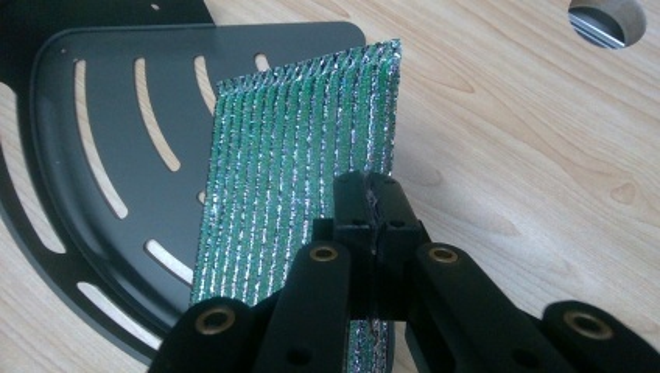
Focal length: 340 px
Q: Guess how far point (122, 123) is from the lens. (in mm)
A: around 212 mm
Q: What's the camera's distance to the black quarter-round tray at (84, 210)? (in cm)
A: around 19.8 cm
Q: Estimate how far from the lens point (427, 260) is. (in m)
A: around 0.071 m
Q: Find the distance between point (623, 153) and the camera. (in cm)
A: around 20.3 cm
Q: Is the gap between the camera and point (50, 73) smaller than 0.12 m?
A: nope
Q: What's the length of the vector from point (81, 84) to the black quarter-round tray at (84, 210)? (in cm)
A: around 8.6 cm
